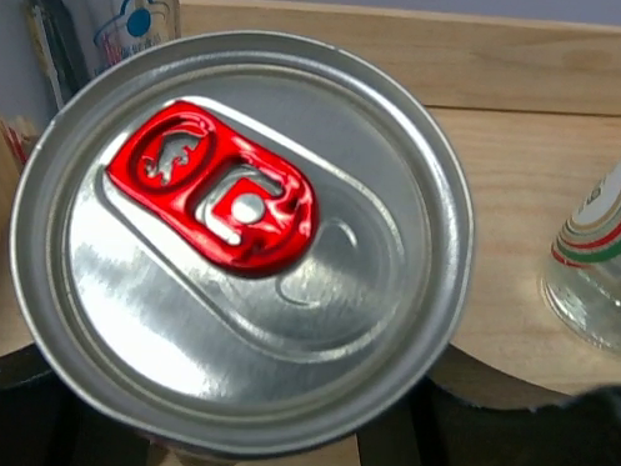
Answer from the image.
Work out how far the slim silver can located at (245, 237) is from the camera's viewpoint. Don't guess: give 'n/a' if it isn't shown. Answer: 0.078 metres
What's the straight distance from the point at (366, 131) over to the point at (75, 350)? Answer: 0.062 metres
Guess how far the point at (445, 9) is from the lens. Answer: 0.430 metres
